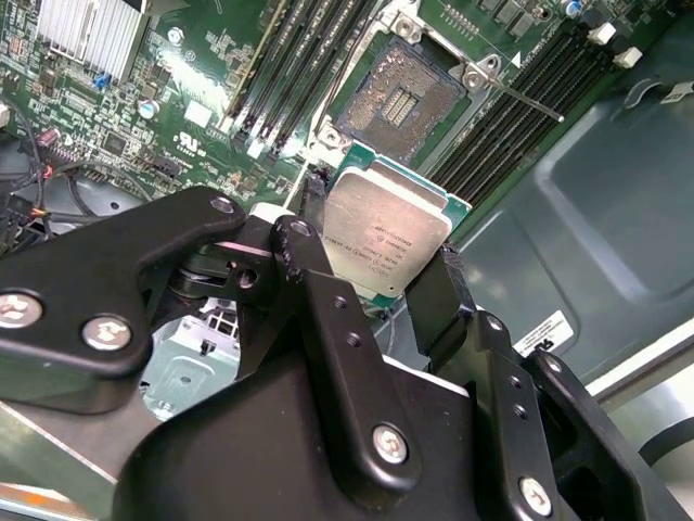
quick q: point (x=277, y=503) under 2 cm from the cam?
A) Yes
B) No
B

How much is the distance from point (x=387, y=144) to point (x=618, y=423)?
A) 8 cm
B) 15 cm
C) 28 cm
C

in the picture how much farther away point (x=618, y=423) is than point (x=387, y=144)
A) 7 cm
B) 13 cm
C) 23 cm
A

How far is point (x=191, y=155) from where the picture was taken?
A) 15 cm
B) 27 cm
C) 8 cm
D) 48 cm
B

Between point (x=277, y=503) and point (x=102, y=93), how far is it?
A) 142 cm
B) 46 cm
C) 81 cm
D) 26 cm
D

